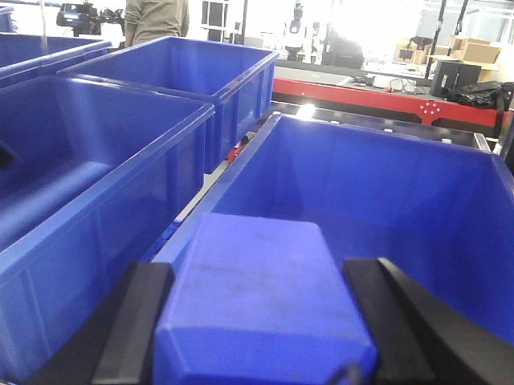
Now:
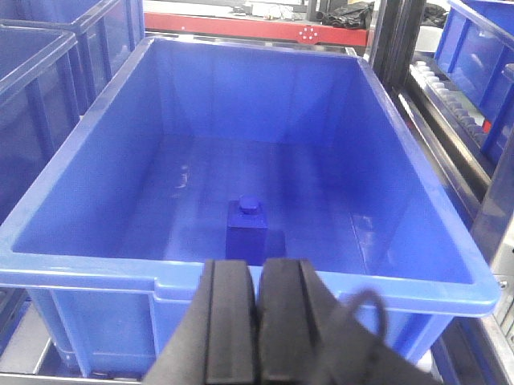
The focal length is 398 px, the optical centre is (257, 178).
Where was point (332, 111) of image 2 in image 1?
[455, 206]
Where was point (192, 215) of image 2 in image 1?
hidden
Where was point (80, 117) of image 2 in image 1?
[205, 177]
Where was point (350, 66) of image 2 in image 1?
[482, 163]
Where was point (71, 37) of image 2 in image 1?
[210, 108]
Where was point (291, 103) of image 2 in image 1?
[409, 191]
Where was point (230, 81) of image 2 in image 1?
[347, 161]
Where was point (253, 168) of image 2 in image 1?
[359, 252]
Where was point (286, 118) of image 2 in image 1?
[402, 204]
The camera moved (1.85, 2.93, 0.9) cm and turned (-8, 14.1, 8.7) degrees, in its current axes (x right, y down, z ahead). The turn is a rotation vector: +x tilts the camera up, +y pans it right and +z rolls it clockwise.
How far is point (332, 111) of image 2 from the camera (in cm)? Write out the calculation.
In image 1: (455, 206)
Lens distortion: small
Corrected for the turn = (455, 206) rotated by (8, -14.1, -8.7) degrees = (343, 129)
Shift in y = 129 − 111 = 18 px
Pixels from centre = 129 − 178 = -49 px
Depth = (focal length × move down − pixels from centre × move ahead) / shift = (398 × 2.93 − (-49) × 0.9) / 18 = (1166.14 − (-44.1)) / 18 = 1210.24 / 18 = 67.2 cm
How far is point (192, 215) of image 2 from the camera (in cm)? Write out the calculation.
In image 1: hidden, so can't triangulate
Depth by eye ≈ 54.5 cm
